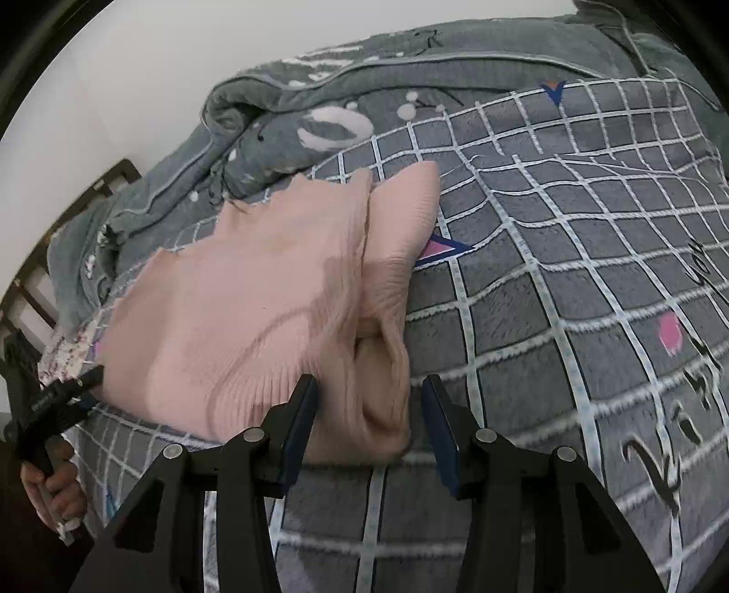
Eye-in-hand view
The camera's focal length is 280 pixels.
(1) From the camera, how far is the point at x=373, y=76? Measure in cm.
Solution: Maybe 25.5 cm.
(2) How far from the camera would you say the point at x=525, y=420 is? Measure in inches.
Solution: Close to 3.3 in.
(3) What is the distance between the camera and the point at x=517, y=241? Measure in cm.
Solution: Somewhere near 14.0 cm.
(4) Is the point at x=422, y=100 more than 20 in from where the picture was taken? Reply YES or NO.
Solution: NO
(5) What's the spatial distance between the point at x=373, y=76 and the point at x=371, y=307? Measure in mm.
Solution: It comes to 308 mm.
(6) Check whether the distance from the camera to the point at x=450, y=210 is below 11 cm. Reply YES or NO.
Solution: NO
